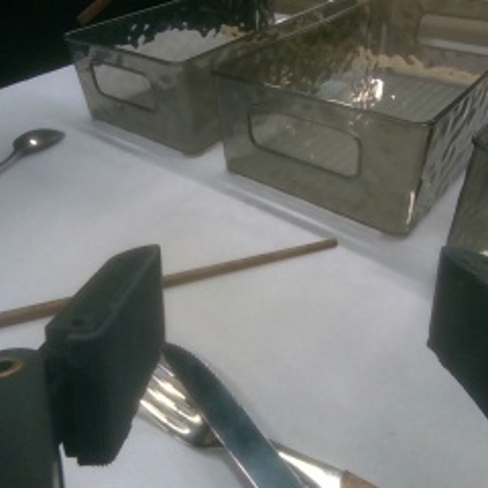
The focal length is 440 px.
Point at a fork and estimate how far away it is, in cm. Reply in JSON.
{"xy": [169, 409], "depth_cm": 19.3}
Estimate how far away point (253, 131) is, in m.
0.30
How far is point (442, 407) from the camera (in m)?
0.19
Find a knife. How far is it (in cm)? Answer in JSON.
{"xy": [253, 452], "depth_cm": 16.7}
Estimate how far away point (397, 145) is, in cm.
23.3
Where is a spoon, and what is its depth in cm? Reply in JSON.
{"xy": [37, 139], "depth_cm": 39.4}
